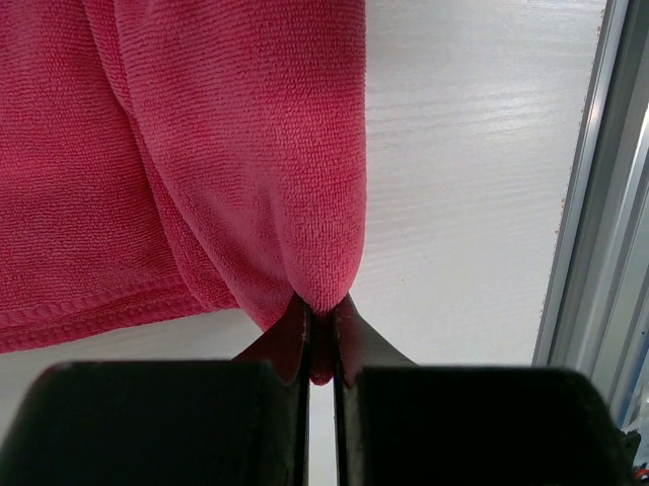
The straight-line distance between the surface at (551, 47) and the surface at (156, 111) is seven inches.
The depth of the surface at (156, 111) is five inches.
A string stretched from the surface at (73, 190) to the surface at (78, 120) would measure one inch.
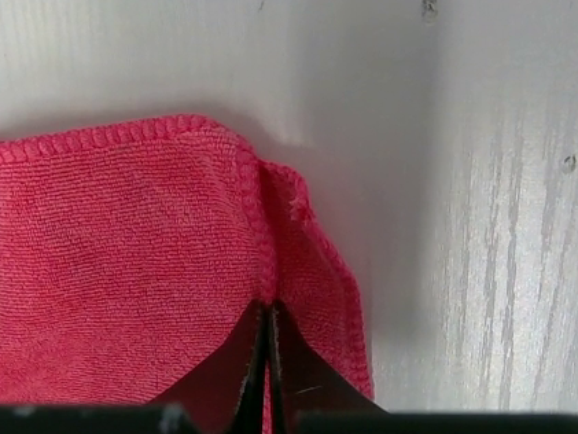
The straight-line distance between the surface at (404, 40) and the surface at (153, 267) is four inches.
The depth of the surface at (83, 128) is six inches.
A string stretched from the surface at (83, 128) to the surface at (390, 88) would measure three inches.
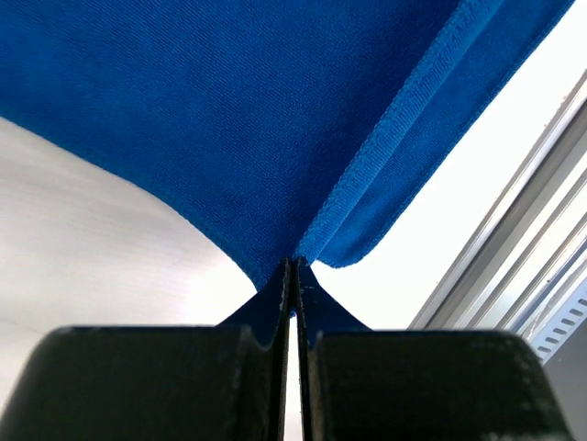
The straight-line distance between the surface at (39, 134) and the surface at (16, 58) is one inch.
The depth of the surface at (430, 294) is ten inches.
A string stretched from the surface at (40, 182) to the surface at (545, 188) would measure twelve inches.
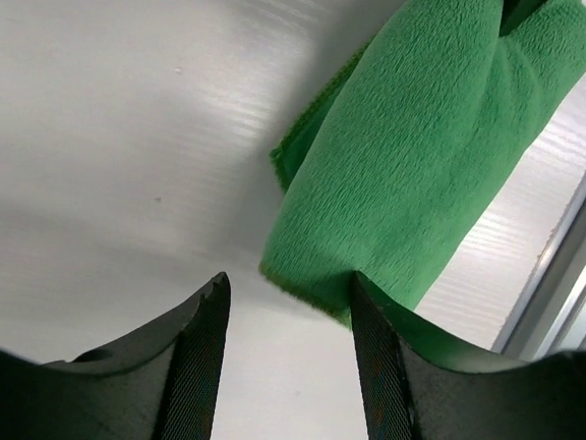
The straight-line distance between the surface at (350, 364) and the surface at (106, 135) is seven inches.
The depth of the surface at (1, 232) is six inches.
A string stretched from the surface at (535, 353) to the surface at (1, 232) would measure thirteen inches.
